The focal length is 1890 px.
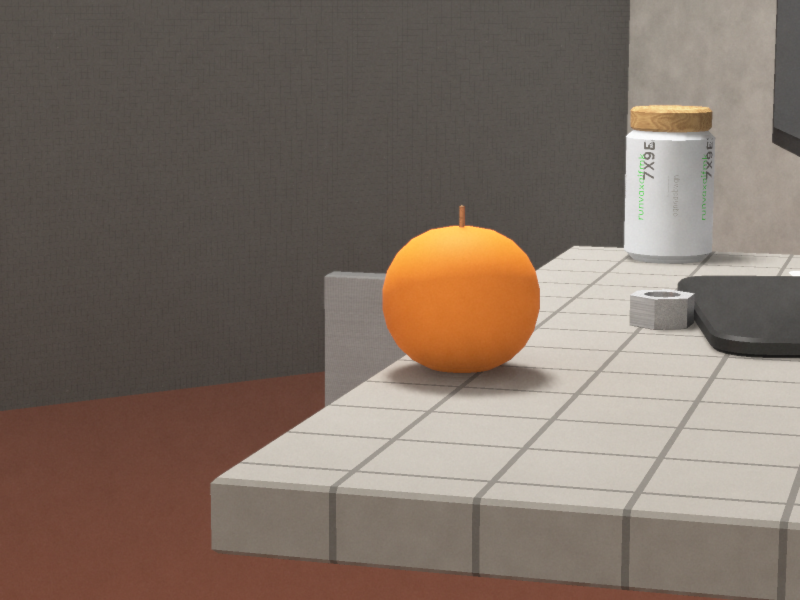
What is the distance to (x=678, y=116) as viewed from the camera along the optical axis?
1.264 meters

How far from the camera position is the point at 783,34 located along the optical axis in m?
1.253

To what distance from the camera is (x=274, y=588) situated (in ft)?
9.964

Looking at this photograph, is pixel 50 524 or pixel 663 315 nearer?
pixel 663 315

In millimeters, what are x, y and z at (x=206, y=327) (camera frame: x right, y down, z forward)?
(-471, 67, 4586)

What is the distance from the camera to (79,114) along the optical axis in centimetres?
433.2

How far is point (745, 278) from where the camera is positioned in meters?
1.148

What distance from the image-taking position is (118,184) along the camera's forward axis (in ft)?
14.463

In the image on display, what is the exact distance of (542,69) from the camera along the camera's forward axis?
5033mm

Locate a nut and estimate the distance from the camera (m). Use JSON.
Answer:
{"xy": [661, 309], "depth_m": 1.027}

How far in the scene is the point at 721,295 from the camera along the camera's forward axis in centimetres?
108.3

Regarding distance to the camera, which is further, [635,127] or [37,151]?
[37,151]

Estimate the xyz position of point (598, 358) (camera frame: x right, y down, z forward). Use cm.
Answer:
(10.0, 2.9, 94.8)

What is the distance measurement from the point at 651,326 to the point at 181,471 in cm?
283.0

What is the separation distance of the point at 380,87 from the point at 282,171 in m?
0.348

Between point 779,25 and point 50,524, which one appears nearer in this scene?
point 779,25

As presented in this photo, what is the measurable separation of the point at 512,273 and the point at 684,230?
417 millimetres

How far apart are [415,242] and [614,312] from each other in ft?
0.735
